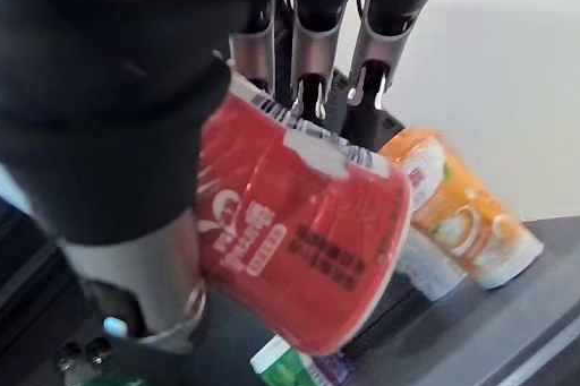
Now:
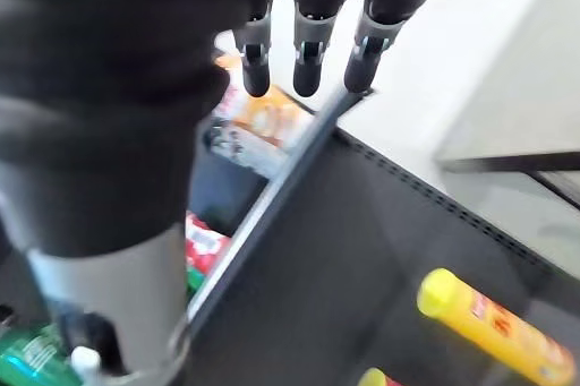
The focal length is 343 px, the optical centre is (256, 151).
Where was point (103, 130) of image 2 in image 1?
on the gripper
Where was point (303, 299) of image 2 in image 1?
out of view
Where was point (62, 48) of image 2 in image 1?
on the gripper
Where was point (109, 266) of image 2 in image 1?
on the gripper
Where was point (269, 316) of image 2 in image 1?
out of view
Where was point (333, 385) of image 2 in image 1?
out of view
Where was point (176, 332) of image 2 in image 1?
on the gripper
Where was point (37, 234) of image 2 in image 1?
on the gripper
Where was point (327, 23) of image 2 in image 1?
on the gripper
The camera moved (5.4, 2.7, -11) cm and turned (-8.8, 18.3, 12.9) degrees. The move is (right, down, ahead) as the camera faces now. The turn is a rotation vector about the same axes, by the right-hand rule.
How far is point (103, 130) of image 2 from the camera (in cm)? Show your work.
Match in image 1: it moves with the camera, so can't triangulate
Depth by eye ≈ 5.6 cm
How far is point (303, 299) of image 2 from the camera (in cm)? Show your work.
Match in image 1: out of view, so can't triangulate
Depth by eye ≈ 57.3 cm
